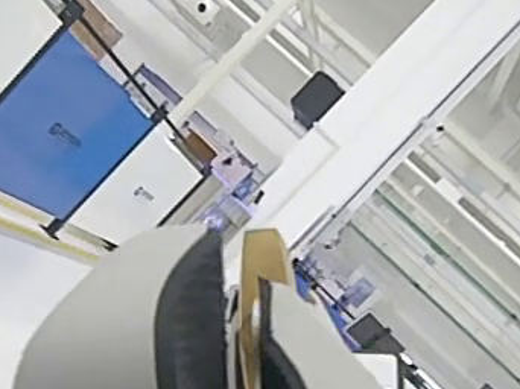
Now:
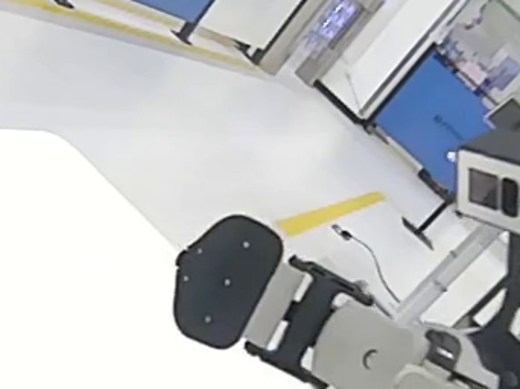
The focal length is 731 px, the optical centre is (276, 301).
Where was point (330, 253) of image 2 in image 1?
out of view
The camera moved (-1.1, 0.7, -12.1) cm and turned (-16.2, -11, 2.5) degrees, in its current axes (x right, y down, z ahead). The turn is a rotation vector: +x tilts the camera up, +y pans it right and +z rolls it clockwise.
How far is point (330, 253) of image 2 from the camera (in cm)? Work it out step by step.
Match in image 1: out of view, so can't triangulate
Depth by eye ≈ 345.4 cm
